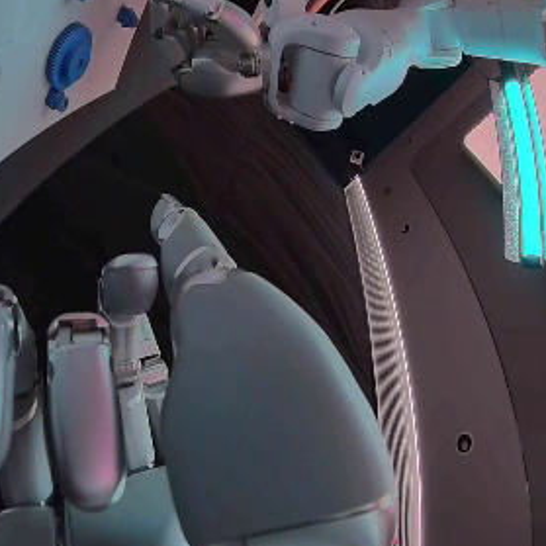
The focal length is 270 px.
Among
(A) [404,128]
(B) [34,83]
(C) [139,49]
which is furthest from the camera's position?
(A) [404,128]

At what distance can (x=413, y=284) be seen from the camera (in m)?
1.74

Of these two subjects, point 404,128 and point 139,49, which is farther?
point 404,128

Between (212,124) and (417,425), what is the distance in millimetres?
1658

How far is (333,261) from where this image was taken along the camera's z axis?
175.9cm

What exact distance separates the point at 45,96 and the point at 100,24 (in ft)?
0.30

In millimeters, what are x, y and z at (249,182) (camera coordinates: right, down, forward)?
(-110, -371, 1340)

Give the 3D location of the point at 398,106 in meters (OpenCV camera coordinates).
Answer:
(1.453, -1.461, 2.689)

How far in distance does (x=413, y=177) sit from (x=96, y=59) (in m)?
2.62

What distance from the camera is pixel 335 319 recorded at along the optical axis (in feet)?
4.76

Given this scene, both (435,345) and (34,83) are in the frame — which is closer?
(34,83)

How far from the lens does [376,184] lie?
2635 millimetres

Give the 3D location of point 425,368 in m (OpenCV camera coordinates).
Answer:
(0.880, 0.395, 1.366)

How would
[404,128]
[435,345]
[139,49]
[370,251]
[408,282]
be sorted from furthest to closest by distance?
[404,128]
[370,251]
[408,282]
[435,345]
[139,49]

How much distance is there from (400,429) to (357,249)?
134.0 centimetres

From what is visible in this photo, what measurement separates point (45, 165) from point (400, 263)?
81.96 inches

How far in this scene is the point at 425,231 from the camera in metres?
1.90

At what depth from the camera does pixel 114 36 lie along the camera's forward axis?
244 mm

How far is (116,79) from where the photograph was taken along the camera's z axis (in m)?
0.32

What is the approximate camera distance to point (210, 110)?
55.38 inches

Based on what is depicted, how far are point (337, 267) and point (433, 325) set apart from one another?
0.68 meters

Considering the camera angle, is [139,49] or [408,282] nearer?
[139,49]

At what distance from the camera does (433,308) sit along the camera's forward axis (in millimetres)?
1542
